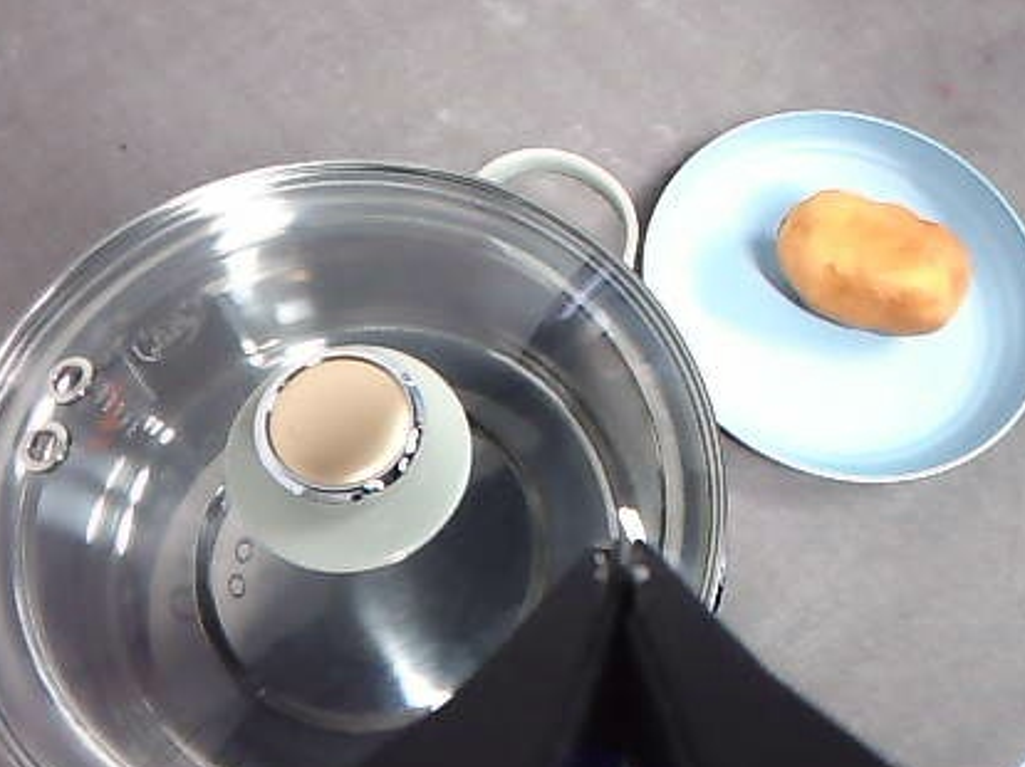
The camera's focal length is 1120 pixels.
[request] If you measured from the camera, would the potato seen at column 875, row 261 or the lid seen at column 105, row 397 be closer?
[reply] the lid
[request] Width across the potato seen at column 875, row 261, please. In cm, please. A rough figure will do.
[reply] 6 cm
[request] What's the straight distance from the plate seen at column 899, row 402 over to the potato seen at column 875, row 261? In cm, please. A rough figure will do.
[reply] 7 cm
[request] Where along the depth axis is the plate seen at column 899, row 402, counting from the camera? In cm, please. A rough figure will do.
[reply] 54 cm
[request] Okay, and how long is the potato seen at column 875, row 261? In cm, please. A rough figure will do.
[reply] 9 cm
